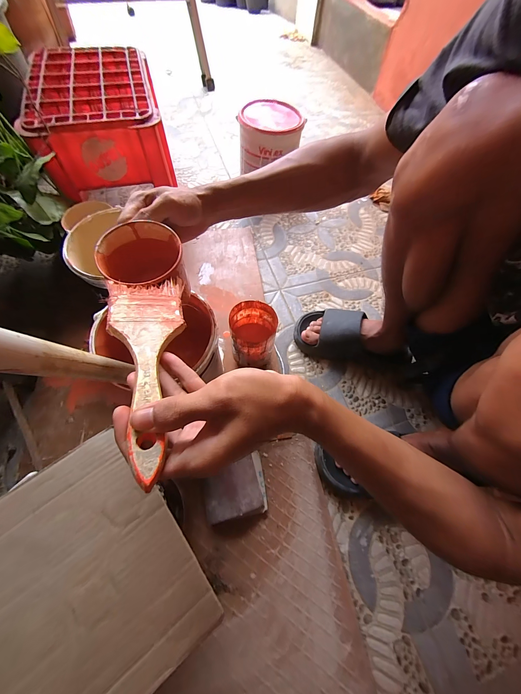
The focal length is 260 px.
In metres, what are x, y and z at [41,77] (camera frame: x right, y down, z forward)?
(-0.499, -0.615, 0.590)

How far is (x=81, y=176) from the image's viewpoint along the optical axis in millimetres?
582

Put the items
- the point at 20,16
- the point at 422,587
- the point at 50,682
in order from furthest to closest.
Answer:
1. the point at 20,16
2. the point at 422,587
3. the point at 50,682

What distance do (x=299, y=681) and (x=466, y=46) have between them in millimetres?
731

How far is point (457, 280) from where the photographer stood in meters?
0.301

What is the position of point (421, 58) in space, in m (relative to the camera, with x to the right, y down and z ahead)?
(0.598, -1.074, 0.963)

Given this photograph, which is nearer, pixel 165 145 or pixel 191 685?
pixel 191 685

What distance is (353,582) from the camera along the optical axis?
422mm

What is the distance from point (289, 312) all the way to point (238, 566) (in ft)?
1.669

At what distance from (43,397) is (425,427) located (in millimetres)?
768

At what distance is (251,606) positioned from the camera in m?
0.397

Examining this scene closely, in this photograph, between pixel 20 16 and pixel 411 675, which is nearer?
pixel 411 675

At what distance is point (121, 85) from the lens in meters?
0.586

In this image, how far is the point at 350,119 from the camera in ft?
3.543

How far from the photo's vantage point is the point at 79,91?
1.860 ft

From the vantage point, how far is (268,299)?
66.9 cm

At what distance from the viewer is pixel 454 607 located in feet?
1.351

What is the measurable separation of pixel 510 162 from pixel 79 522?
0.494 m

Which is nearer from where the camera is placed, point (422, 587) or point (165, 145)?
point (422, 587)

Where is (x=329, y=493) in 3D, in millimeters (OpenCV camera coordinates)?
(126, 266, 470)

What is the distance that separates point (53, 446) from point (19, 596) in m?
0.295

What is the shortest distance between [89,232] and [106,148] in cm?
22.2

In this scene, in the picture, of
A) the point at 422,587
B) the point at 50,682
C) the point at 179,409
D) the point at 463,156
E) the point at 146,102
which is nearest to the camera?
the point at 179,409
